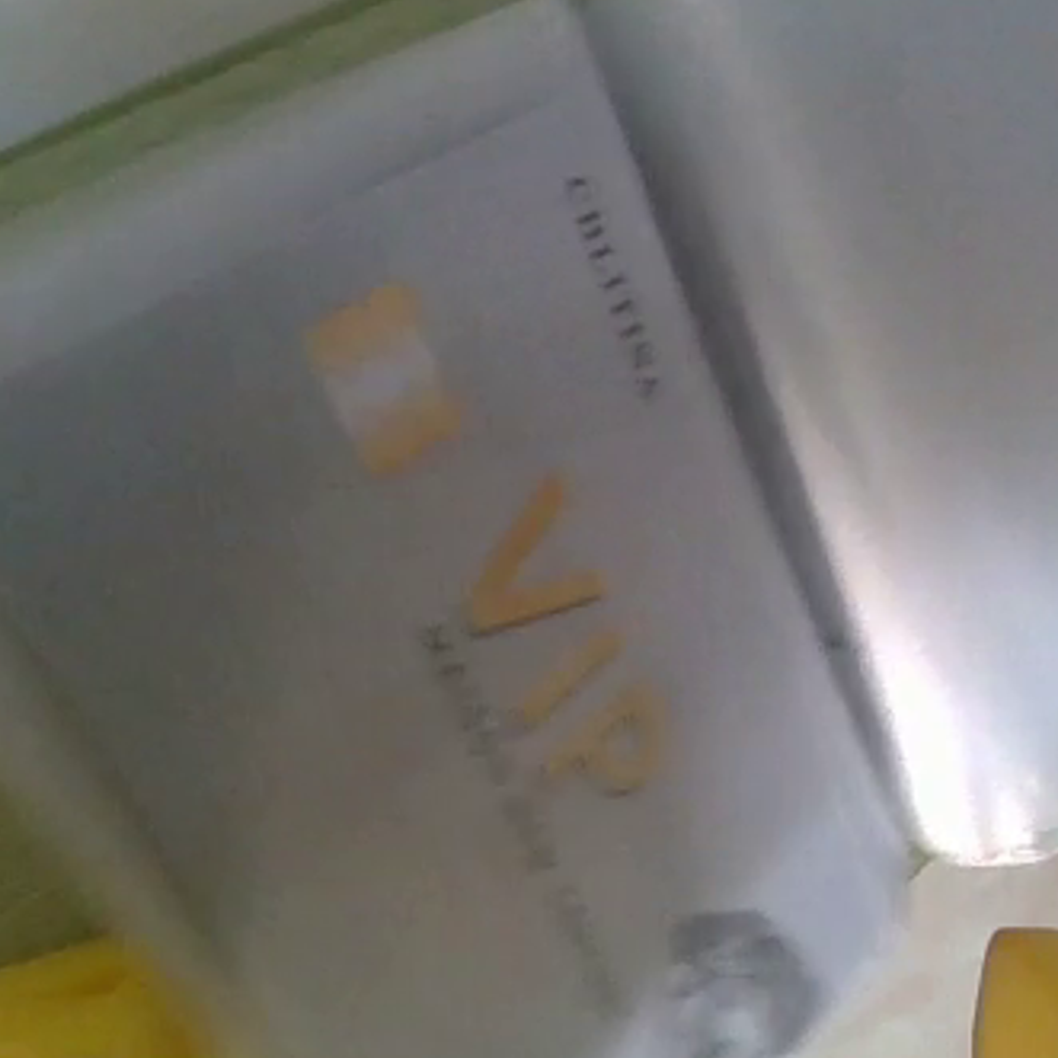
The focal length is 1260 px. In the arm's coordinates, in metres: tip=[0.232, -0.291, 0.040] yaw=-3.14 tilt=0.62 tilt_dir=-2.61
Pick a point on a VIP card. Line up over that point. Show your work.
VIP card: at (468, 647)
Spot straight below the gripper: (580, 957)
Gap right in the image: about -0.009 m
Gap up in the image: about 0.025 m
Image right, in the arm's axes = (cos(yaw), sin(yaw)) = (cos(-3.14), sin(-3.14)) = (-1.000, -0.002)
Image up, in the arm's axes = (-sin(yaw), cos(yaw)) = (0.002, -1.000)
Move = gap right * image right + gap up * image up = -0.009 * (-1.000, -0.002) + 0.025 * (0.002, -1.000) = (0.009, -0.025) m
New position = tip + move = (0.232, -0.291) + (0.009, -0.025) = (0.241, -0.316) m
Length of the move = sqrt(0.009^2 + (-0.025)^2) = 0.027 m
Lined up before moving (within 0.02 m)? 0.027 >= 0.02, so no
